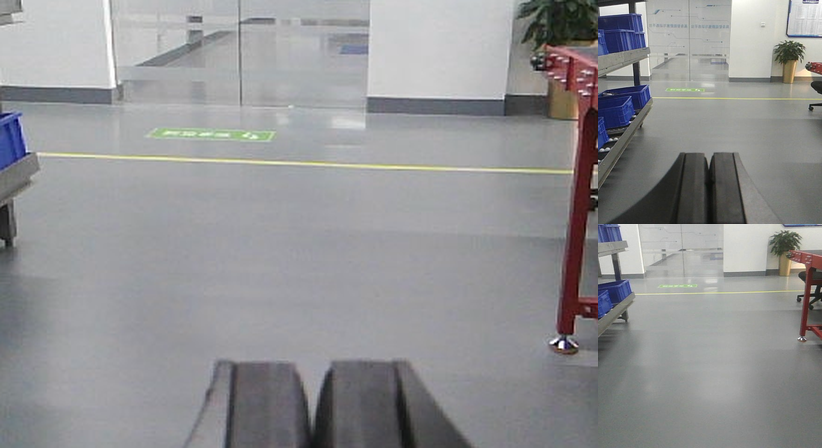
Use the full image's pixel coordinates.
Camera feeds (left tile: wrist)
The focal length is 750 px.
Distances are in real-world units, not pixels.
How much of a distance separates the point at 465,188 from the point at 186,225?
130.5 cm

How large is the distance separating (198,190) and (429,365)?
1729mm

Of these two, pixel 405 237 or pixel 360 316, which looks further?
pixel 405 237

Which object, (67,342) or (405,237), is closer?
(67,342)

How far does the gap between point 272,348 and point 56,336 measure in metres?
0.619

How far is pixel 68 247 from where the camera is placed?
2.745 meters

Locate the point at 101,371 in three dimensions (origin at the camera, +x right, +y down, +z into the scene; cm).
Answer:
(-50.7, 38.2, 194.5)

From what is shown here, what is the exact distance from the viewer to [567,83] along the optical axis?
2043mm

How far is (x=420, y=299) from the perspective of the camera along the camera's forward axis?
2.348 m

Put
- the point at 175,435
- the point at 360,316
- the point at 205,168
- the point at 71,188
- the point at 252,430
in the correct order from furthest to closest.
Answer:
the point at 205,168
the point at 71,188
the point at 360,316
the point at 175,435
the point at 252,430

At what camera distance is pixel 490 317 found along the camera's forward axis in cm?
222.4

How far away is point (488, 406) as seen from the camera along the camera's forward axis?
1.793 m

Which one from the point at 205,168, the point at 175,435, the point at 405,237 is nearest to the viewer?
the point at 175,435

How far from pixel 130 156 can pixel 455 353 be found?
2.473m

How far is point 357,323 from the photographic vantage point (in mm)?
2190

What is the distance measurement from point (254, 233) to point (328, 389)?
279.3cm

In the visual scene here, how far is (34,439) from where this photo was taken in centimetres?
168.3

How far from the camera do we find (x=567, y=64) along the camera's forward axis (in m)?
2.065

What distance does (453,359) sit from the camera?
1.996 metres

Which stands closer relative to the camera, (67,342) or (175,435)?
(175,435)

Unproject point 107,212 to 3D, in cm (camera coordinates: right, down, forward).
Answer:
(-79.3, -5.0, 311.9)

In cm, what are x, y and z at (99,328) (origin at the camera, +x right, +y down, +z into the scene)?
(-57.6, 30.1, 217.0)

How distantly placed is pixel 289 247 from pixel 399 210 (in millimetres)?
626
